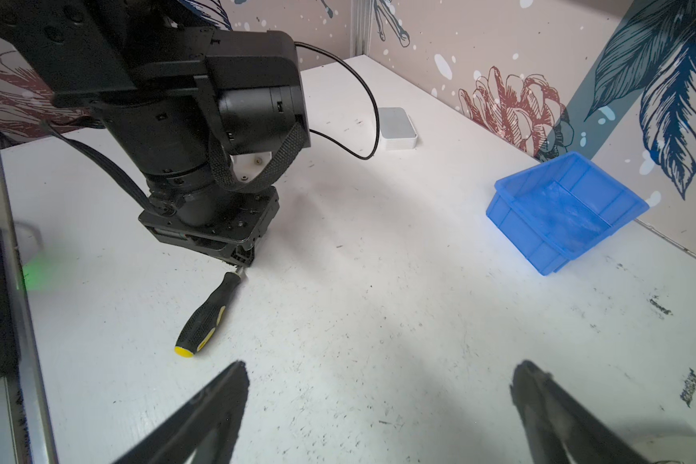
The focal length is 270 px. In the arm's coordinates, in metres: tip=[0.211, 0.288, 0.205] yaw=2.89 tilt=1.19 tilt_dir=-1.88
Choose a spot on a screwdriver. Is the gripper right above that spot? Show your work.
Screwdriver: at (198, 330)
Where the gripper would land: (352, 435)
Gap right in the image ≈ -0.153 m
Gap up in the image ≈ 0.070 m
Image right, in the arm's axes = (cos(yaw), sin(yaw)) = (cos(2.89), sin(2.89)) = (-0.969, 0.249)
Image up, in the arm's axes = (-sin(yaw), cos(yaw)) = (-0.249, -0.969)
Move = gap right × image right + gap up × image up = -0.153 × (-0.969, 0.249) + 0.070 × (-0.249, -0.969) = (0.131, -0.106) m
Goal = tip + move = (0.211, 0.288) + (0.131, -0.106) = (0.342, 0.182) m
Distance to move = √(0.131² + (-0.106)²) = 0.169 m
Lined up (within 0.02 m)? 0.169 ≥ 0.02, so no
